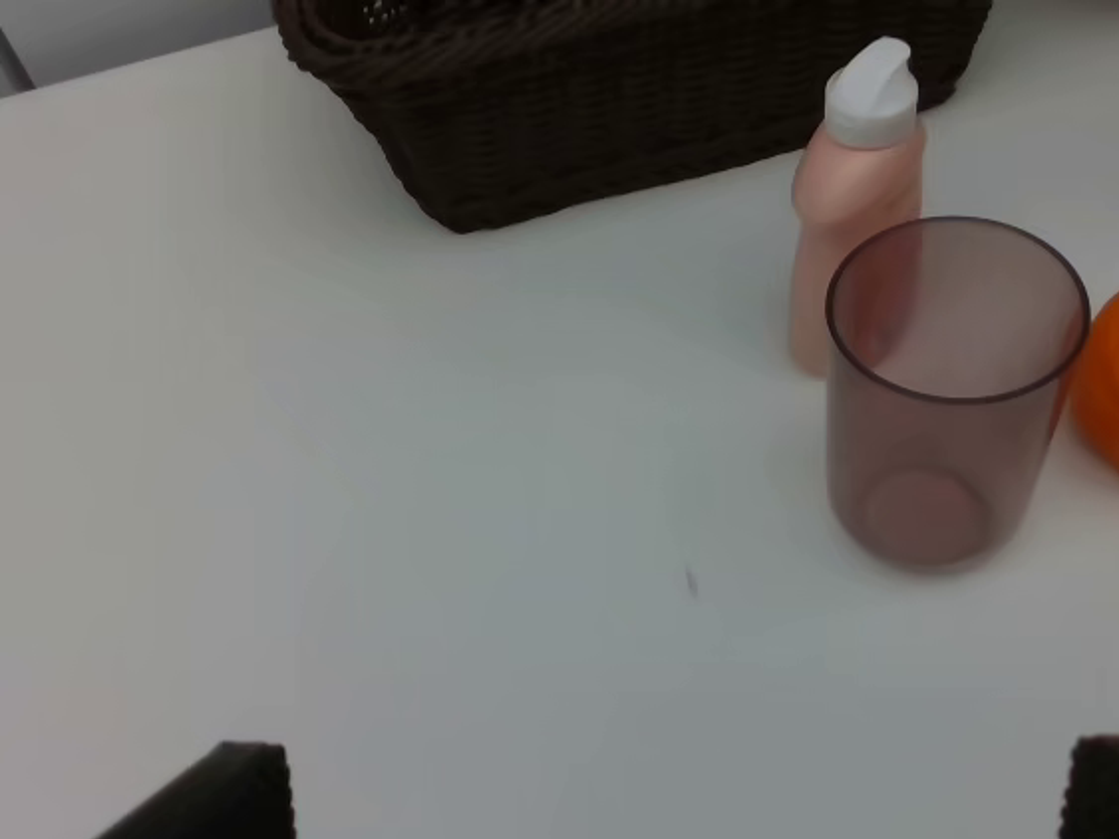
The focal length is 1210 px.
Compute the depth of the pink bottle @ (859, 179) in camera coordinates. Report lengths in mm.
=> 385
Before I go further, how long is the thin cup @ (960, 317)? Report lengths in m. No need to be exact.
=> 0.11
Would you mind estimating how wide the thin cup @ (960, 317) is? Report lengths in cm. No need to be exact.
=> 6
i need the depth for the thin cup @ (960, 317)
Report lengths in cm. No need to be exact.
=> 38
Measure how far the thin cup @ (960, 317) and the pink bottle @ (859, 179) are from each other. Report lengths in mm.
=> 54
